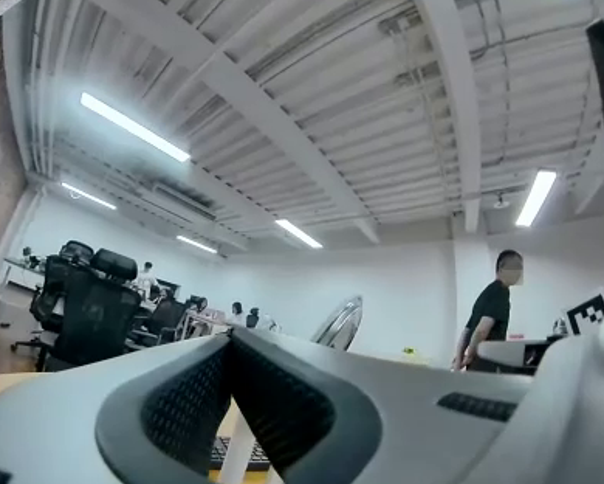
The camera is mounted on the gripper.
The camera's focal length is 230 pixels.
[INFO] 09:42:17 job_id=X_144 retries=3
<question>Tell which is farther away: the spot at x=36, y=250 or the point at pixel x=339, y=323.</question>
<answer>The spot at x=36, y=250.</answer>
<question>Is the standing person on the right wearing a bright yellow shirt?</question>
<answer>No, the person on the right is wearing a black shirt.</answer>
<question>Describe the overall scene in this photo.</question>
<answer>This is a wide-angle view of an office-like room with white walls, a white ceiling with exposed beams, and long bright lights. Black office chairs and a few people are on the left, and a person in dark clothes stands on the right. The gripper's pale body and dark, textured fingers fill the bottom of the view.</answer>
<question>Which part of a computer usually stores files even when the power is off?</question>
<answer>The hard drive or SSD</answer>
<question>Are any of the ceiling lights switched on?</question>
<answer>Yes, several long ceiling lights are glowing.</answer>
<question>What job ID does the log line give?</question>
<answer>X_144</answer>
